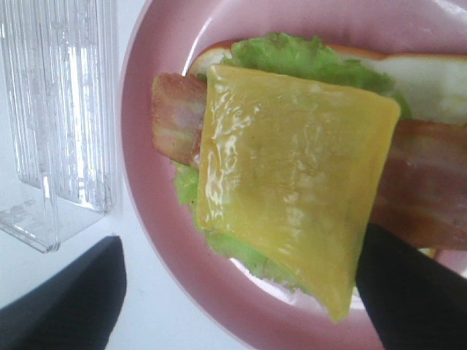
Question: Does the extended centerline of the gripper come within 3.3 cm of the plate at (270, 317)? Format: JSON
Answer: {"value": false}

